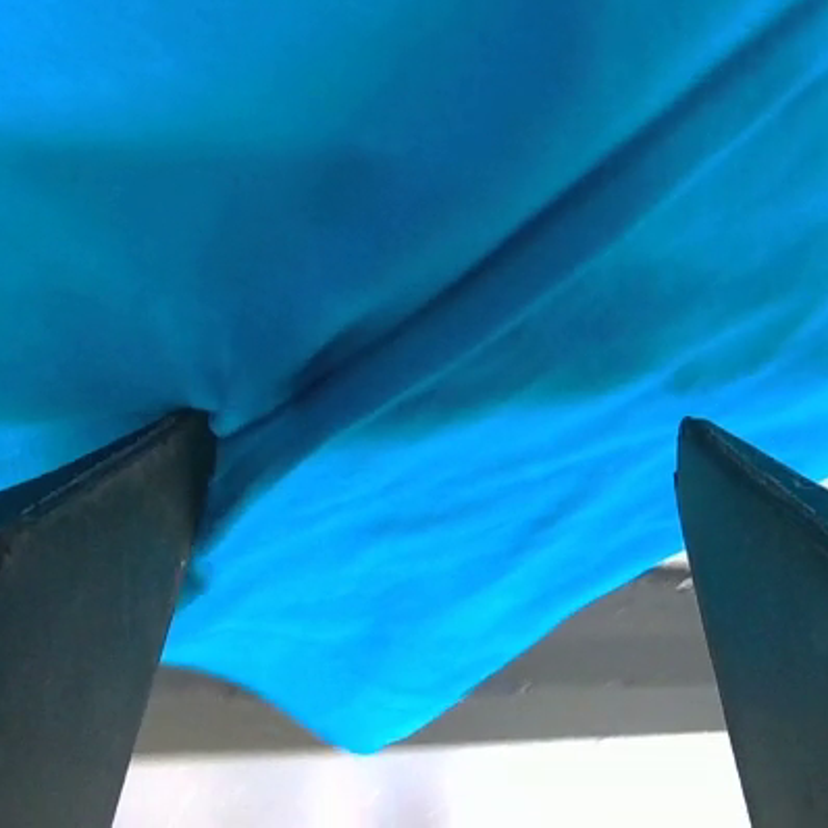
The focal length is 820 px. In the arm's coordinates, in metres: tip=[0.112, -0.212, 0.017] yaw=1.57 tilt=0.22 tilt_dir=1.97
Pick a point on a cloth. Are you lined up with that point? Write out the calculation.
Cloth: at (454, 161)
Going straight down, the gripper lands at: (433, 401)
Gap right in the picture ≈ 0.005 m
Gap up in the picture ≈ 0.051 m
Picture right, in the arm's axes = (cos(yaw), sin(yaw)) = (cos(1.57), sin(1.57)) = (0.001, 1.000)
Picture up, in the arm's axes = (-sin(yaw), cos(yaw)) = (-1.000, 0.001)
Move = gap right × picture right + gap up × picture up = 0.005 × (0.001, 1.000) + 0.051 × (-1.000, 0.001) = (-0.051, 0.005) m
Goal = tip + move = (0.112, -0.212) + (-0.051, 0.005) = (0.061, -0.207) m
Distance to move = √((-0.051)² + 0.005²) = 0.051 m
Lined up (within 0.02 m)? 0.051 ≥ 0.02, so no
